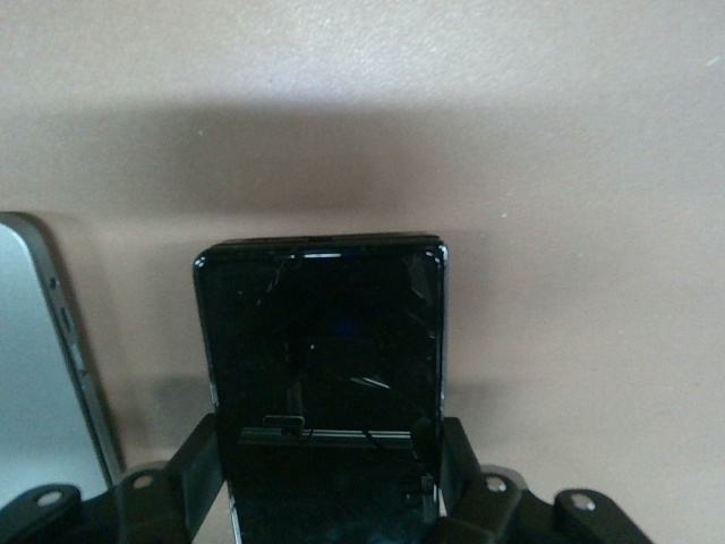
The distance separating the surface at [152, 329] and the surface at [112, 59] is roughly 0.08m.
Relative to the camera, the surface at [539, 240] sits at a depth of 0.13m.
Relative to the camera, the surface at [112, 59] sits at a depth of 0.11m.
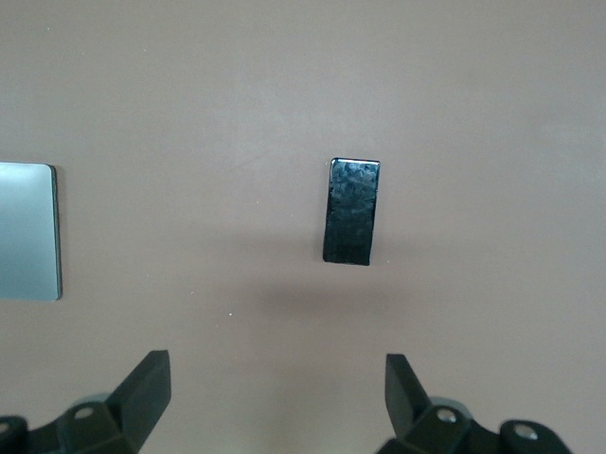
The distance separating the surface at [454, 430] and the surface at [384, 408] is roughly 0.56m.
Relative to the camera, the surface at [59, 281] sits at a depth of 0.57m.
Relative to the camera, the surface at [276, 242] sits at a depth of 0.56m.
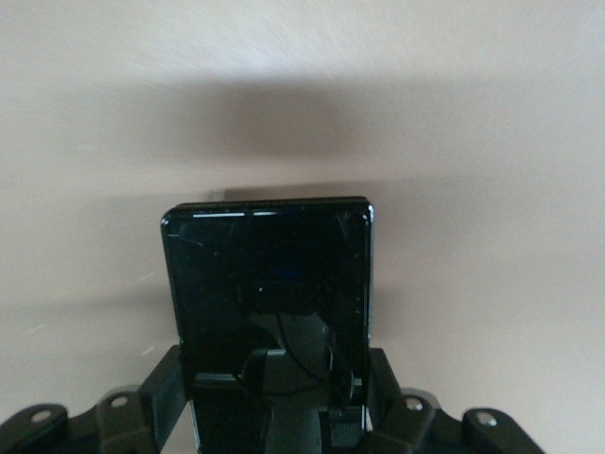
The distance separating the surface at [133, 72] and the surface at [142, 358] is roughly 0.14m.
Relative to the camera, the surface at [404, 65] sits at a depth of 0.15m.
Relative to the camera, the surface at [444, 292] sits at a depth of 0.19m.
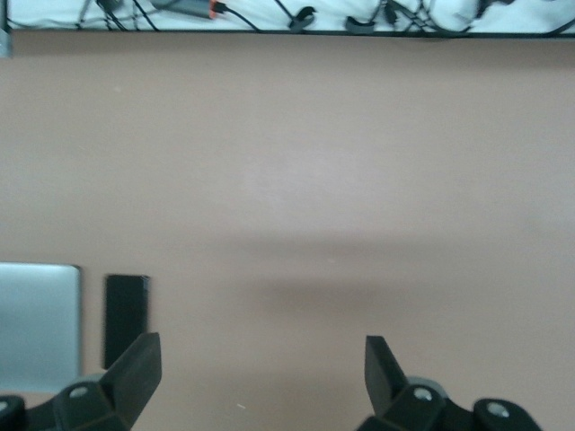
The distance separating the surface at [387, 160] and the surface at [399, 417] is roughly 0.47m.
Relative to the camera, the surface at [194, 407] sits at a depth of 0.56m.
Relative to the camera, the surface at [387, 160] sits at a depth of 0.53m.
